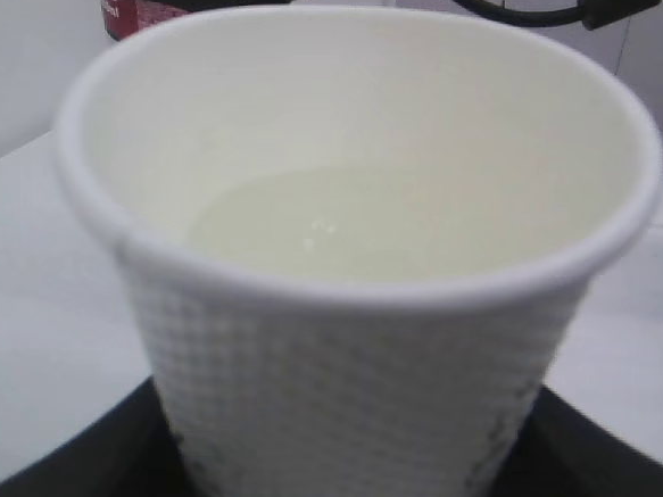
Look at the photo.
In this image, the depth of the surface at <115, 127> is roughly 8.5 centimeters.
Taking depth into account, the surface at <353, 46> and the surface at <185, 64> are 3.6 centimeters apart.
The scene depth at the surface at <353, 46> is 11.7 centimeters.
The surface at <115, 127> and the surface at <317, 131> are 5.0 centimeters apart.
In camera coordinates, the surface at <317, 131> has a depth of 12.4 centimeters.
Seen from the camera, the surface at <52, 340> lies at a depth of 32.2 centimeters.
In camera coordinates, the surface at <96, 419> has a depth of 27.7 centimeters.
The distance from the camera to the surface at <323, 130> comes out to 12.4 centimeters.
